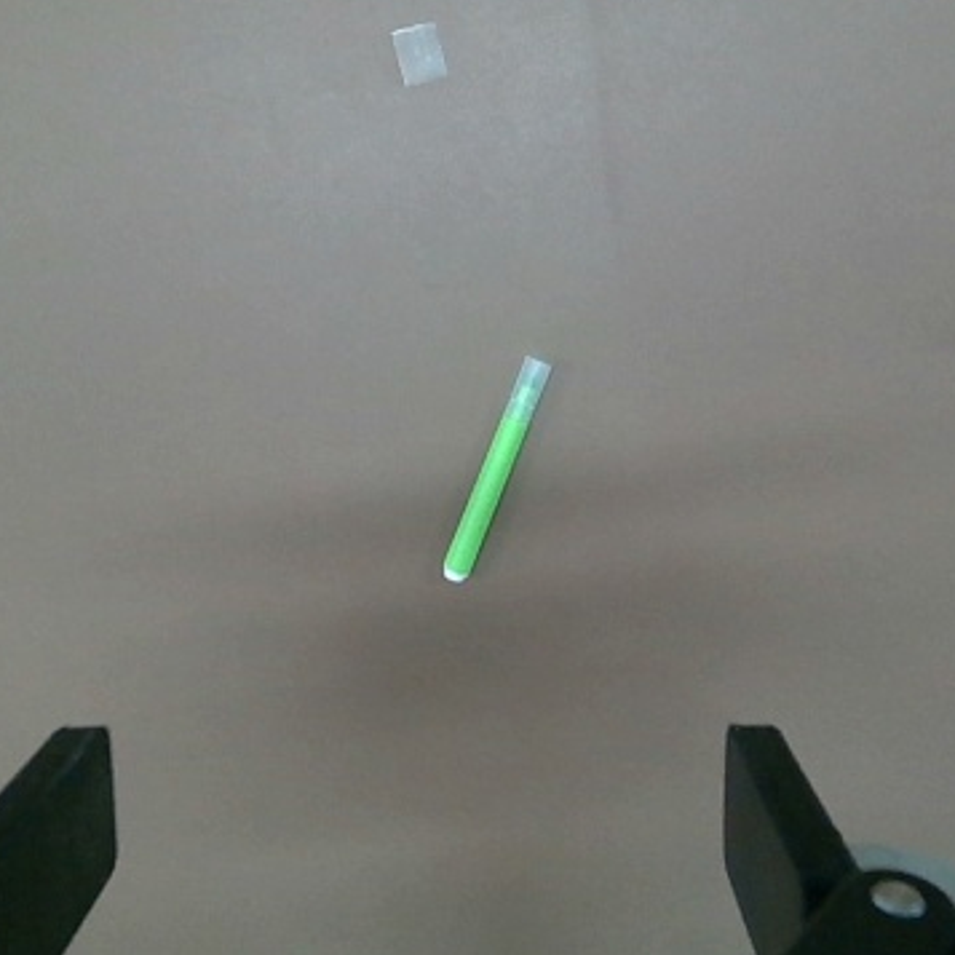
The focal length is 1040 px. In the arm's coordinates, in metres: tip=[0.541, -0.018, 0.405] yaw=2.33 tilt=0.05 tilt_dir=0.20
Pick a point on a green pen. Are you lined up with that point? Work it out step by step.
Green pen: at (517, 418)
Where the gripper would land: (487, 374)
Error right in the image ≈ 0.015 m
Error up in the image ≈ -0.024 m
Image right, in the arm's axes = (cos(yaw), sin(yaw)) = (cos(2.33), sin(2.33)) = (-0.688, 0.725)
Image up, in the arm's axes = (-sin(yaw), cos(yaw)) = (-0.725, -0.688)
Move = error right × image right + error up × image up = 0.015 × (-0.688, 0.725) + (-0.024) × (-0.725, -0.688) = (0.007, 0.027) m
Goal = tip + move = (0.541, -0.018) + (0.007, 0.027) = (0.548, 0.009) m
Length of the move = √(0.007² + 0.027²) = 0.028 m
Lined up (within 0.02 m)? 0.028 ≥ 0.02, so no
